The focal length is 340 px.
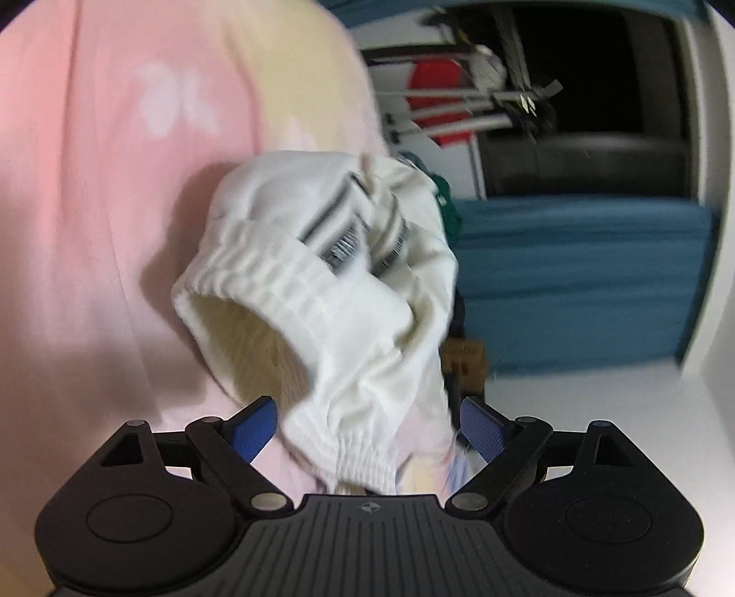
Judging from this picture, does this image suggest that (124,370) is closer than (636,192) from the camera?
Yes

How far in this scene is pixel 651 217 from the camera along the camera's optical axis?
1.527m

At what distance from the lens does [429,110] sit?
3.992 feet

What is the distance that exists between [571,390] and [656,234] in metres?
1.347

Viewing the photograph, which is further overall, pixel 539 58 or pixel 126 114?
pixel 539 58

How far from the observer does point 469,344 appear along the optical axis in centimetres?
229.3

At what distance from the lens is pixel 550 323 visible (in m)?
2.204

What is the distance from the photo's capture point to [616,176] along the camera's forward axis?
166.1 cm

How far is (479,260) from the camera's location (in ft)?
6.616

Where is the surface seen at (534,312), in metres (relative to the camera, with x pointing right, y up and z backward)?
(1.102, 0.065, -2.170)

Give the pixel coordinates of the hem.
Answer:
(363,464)

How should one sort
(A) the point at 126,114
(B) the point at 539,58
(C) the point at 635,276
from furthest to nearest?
(C) the point at 635,276 → (B) the point at 539,58 → (A) the point at 126,114

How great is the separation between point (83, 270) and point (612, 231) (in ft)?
7.516

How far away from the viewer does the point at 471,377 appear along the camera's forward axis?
2.249m

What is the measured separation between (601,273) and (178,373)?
2.342 metres

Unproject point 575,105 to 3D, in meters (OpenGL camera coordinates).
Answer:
(1.242, 1.321, -1.539)

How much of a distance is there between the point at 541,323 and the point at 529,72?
5.575ft

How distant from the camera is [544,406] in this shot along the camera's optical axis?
2.332 meters
